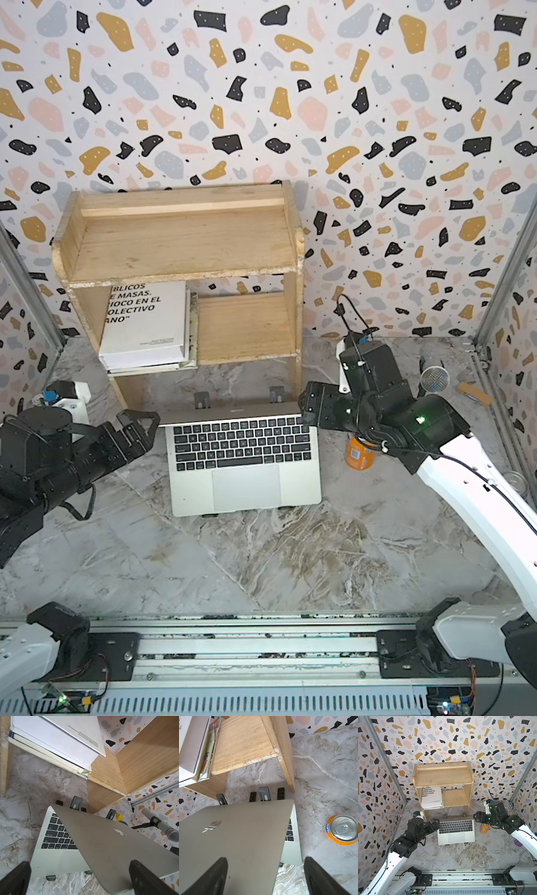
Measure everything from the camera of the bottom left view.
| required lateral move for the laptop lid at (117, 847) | right |
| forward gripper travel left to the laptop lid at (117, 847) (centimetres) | 5.2 |
